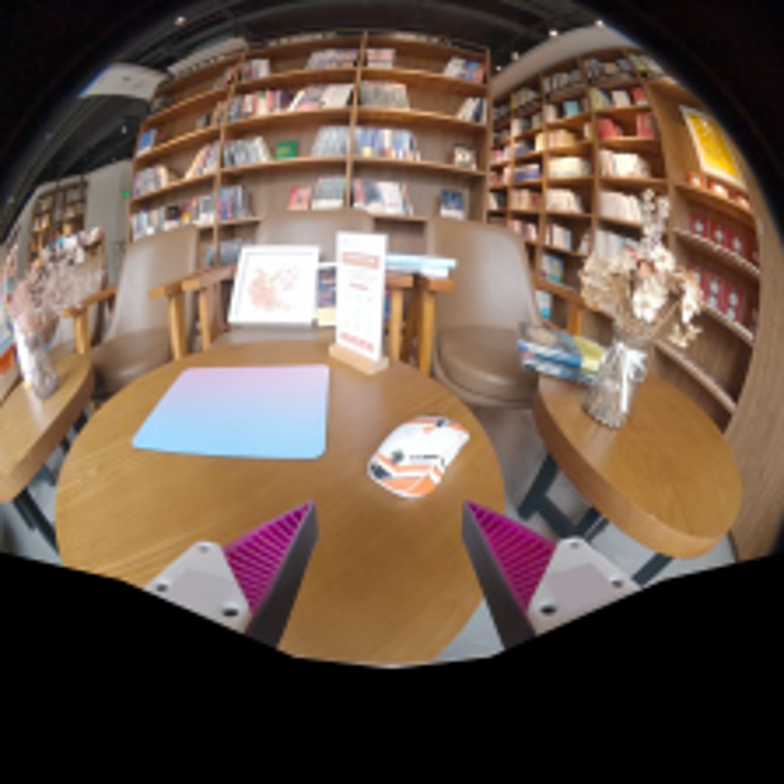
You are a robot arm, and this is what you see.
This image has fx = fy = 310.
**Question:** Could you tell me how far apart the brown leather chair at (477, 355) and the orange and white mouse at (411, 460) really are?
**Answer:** 62.3 cm

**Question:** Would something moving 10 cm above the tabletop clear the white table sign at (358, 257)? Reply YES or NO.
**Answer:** NO

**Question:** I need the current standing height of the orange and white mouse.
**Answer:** 4.0 cm

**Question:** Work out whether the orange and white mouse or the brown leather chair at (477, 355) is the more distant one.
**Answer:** the brown leather chair

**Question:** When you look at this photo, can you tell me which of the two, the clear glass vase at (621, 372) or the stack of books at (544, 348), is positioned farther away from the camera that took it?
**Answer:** the stack of books

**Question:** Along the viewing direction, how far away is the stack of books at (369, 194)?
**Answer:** 157.2 cm

